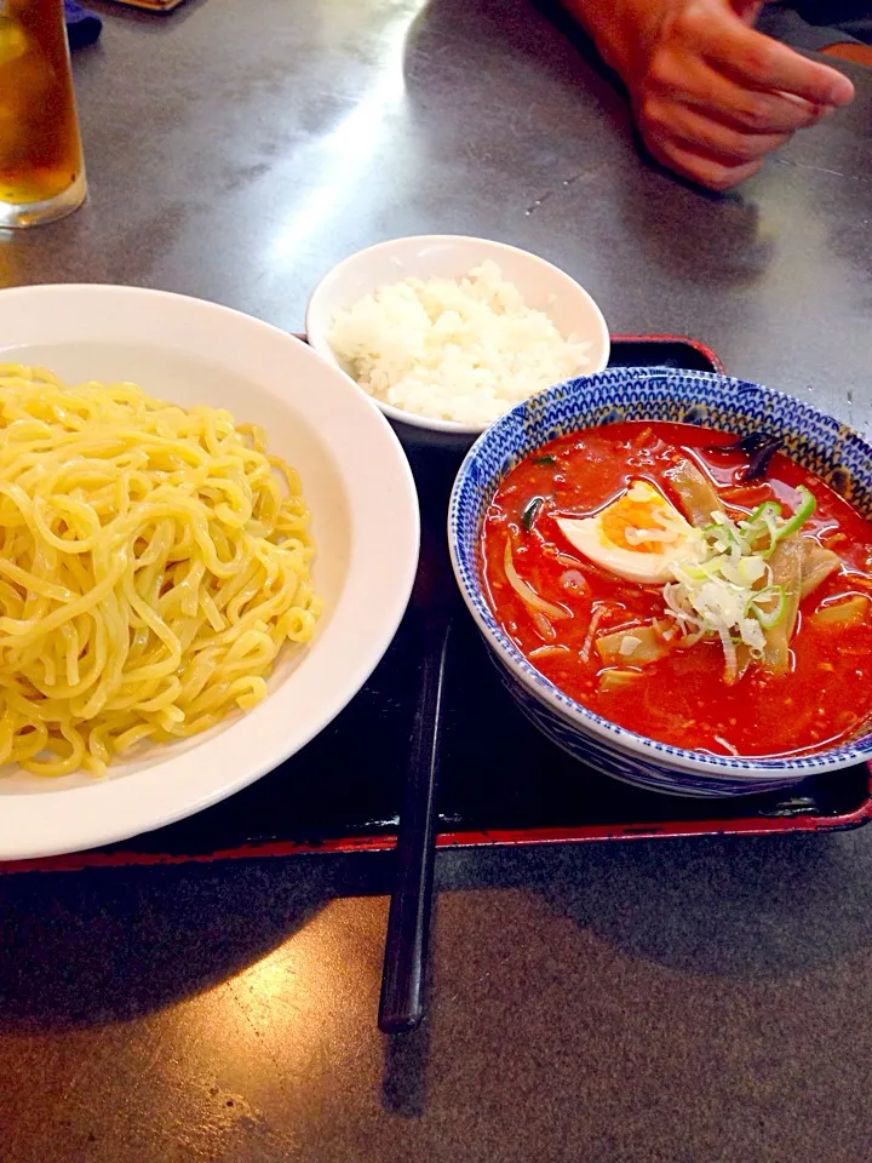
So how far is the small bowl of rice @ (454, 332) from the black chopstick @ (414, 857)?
Around 26.5 centimeters.

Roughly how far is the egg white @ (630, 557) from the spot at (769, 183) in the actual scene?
Around 41.7 centimeters.

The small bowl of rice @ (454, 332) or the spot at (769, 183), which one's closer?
The small bowl of rice @ (454, 332).

